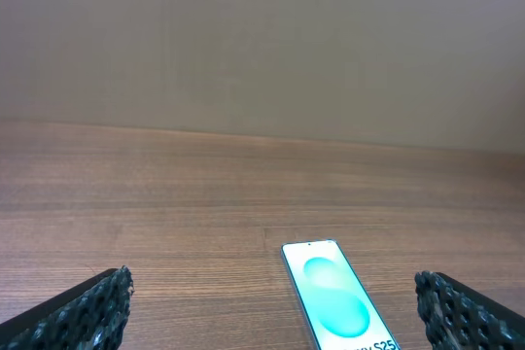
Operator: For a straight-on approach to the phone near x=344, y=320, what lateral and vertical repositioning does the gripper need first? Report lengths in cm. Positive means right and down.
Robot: [5.9, 16.9]
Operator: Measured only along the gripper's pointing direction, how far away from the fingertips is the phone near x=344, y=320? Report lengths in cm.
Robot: 12.6
